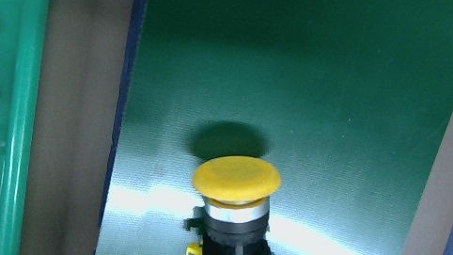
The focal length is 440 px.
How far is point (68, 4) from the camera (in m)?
0.243
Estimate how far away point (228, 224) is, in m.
0.186
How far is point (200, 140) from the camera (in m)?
0.202
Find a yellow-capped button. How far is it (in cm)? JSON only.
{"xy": [234, 180], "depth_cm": 18.6}
